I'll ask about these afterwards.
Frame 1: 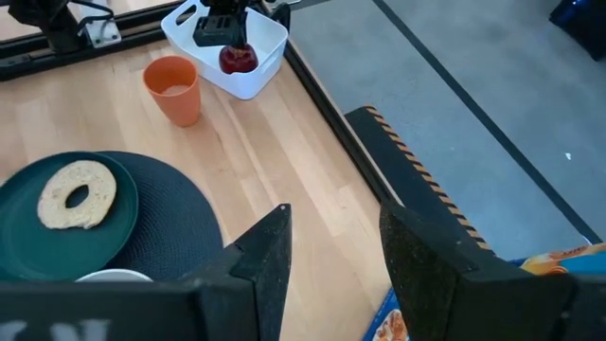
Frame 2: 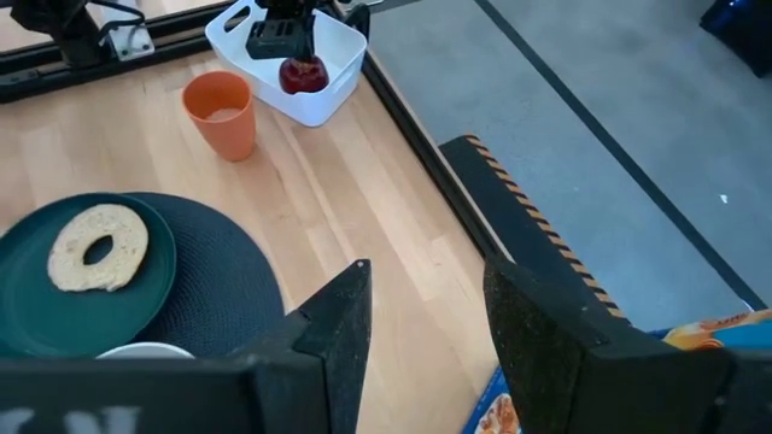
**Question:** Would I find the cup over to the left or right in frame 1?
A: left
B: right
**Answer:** A: left

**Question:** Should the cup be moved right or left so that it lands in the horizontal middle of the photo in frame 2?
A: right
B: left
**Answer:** A: right

